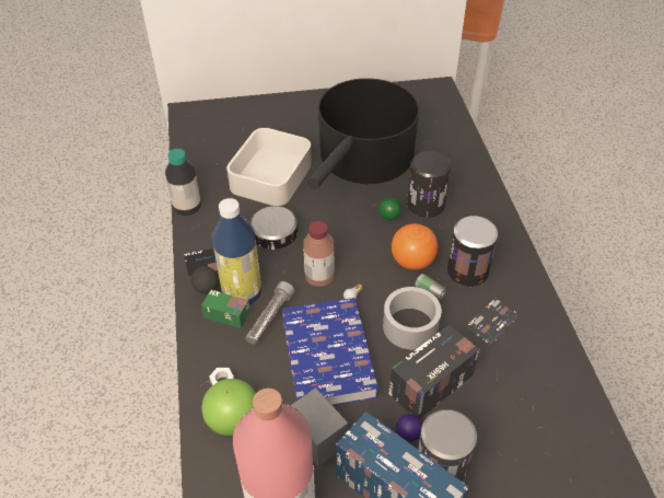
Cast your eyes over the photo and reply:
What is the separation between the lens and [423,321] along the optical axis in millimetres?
1226

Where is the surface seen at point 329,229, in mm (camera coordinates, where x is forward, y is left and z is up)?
(1373, 4, 37)

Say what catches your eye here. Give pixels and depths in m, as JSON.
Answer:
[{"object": "book", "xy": [329, 351], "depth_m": 1.155}, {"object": "bolt", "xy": [270, 311], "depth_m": 1.215}, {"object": "bottle", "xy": [236, 253], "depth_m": 1.153}, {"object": "battery", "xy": [431, 286], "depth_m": 1.246}]

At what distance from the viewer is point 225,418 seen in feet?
3.410

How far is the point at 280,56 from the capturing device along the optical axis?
1595 mm

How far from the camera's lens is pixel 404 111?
59.50 inches

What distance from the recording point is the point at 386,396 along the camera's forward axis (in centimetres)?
113.0

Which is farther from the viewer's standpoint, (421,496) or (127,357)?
(127,357)

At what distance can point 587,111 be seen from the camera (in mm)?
2617

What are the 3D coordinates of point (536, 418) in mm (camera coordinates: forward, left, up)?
(1100, -312, -258)

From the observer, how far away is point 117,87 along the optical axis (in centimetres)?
271.4

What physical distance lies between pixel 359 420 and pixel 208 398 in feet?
0.728

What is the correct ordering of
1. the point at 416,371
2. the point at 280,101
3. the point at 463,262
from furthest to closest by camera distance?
the point at 280,101 > the point at 463,262 > the point at 416,371

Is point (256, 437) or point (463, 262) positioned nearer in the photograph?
point (256, 437)

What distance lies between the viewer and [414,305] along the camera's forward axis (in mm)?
1238

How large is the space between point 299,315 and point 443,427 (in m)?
0.334

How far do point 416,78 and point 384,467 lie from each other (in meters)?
1.018

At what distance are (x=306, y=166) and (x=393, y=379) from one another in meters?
0.538
